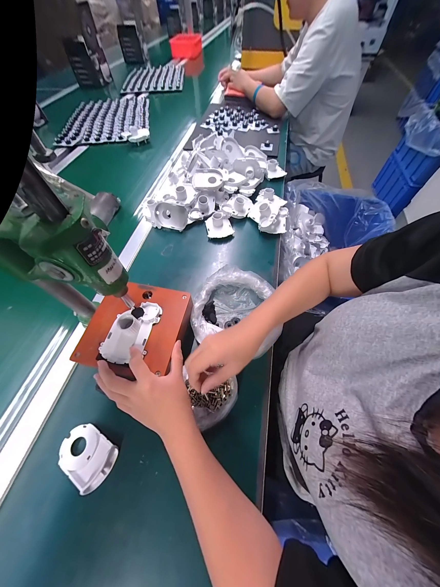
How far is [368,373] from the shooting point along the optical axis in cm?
22.9

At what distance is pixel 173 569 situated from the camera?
0.797 feet

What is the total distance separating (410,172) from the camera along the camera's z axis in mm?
1172

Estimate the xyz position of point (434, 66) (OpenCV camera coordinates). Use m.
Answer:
(1.457, -1.543, 1.348)

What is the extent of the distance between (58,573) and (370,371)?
0.439 metres

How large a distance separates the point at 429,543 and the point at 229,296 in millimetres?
358

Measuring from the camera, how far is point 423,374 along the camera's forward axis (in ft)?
0.584

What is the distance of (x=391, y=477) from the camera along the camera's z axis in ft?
0.514

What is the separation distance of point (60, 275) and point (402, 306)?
365mm

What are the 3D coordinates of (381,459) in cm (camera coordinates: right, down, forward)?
(13.7, 14.0, 16.8)

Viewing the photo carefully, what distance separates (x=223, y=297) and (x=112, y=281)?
24.1cm

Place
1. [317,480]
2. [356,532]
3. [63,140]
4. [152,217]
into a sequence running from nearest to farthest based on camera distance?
[356,532], [317,480], [152,217], [63,140]

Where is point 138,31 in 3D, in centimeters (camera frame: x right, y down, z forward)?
(-49.9, -160.8, 121.9)

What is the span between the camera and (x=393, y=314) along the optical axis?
0.223 metres

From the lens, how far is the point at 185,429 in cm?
25.7

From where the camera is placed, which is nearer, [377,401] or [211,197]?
[377,401]

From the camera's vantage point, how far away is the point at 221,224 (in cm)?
53.2

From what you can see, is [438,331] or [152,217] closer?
[438,331]

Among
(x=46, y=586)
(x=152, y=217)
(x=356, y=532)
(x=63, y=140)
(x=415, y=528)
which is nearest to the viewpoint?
(x=415, y=528)

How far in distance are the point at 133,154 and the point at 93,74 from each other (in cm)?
78.2

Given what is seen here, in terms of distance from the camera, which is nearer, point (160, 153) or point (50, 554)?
point (50, 554)

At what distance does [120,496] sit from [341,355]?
1.165ft

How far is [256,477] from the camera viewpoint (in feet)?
0.899
